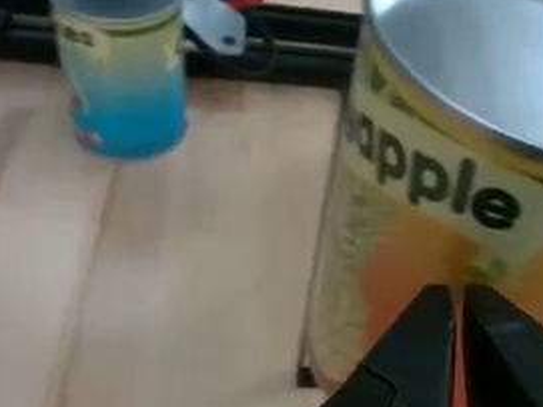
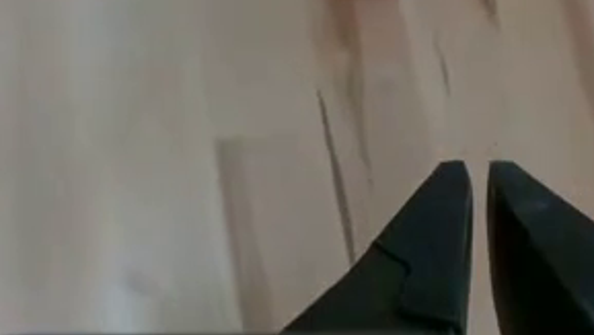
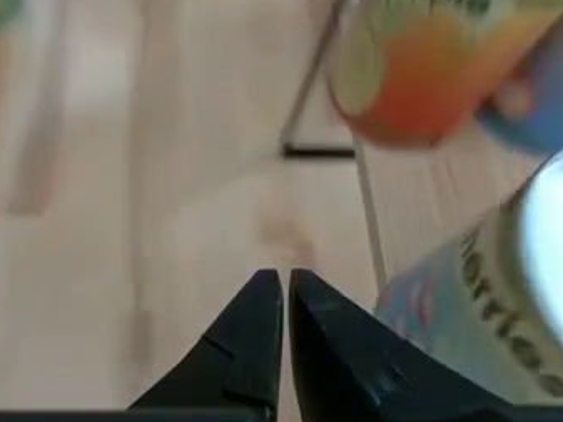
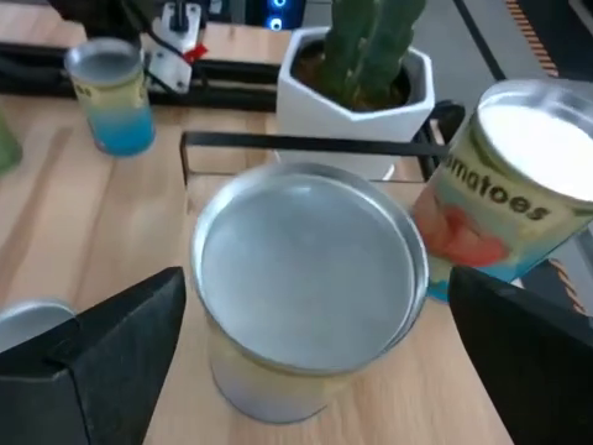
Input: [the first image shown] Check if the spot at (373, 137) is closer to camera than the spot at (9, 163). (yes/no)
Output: Yes.
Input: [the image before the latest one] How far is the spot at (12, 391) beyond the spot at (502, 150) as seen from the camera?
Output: Around 46 millimeters.
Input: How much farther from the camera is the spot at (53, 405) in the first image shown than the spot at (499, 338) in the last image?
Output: 225 millimeters.
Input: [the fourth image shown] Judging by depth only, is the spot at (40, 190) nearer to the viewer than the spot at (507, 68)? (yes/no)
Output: Yes.
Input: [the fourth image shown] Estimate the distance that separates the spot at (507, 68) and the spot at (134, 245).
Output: Around 2272 millimeters.
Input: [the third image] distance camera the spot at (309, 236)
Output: Around 381 millimeters.
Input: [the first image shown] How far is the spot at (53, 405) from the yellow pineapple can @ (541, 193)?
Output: Around 272 millimeters.
